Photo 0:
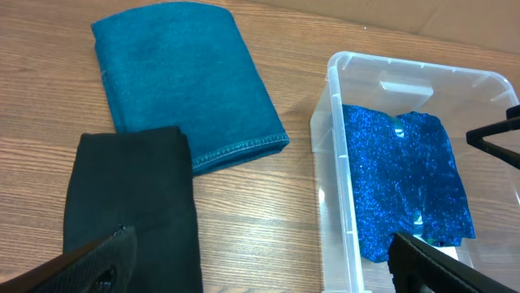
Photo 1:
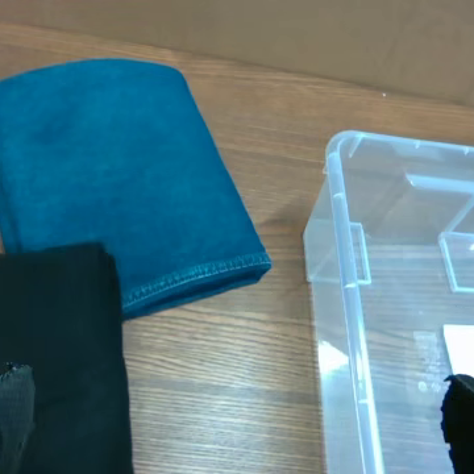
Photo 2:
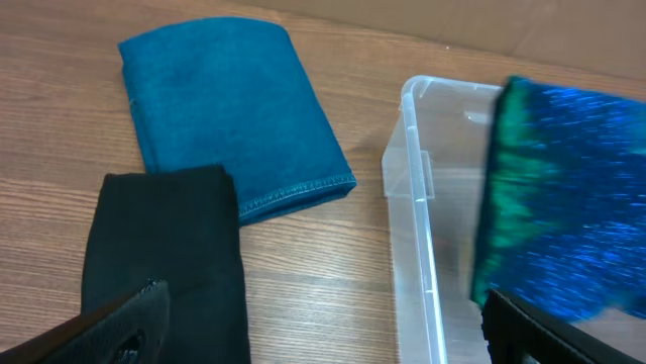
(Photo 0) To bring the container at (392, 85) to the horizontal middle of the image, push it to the left.
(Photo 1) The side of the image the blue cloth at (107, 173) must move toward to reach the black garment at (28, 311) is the left.
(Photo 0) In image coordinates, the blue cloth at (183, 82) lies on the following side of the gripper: left.
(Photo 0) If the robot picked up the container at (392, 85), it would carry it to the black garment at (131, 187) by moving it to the left in the frame.
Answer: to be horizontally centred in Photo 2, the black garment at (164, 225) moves right.
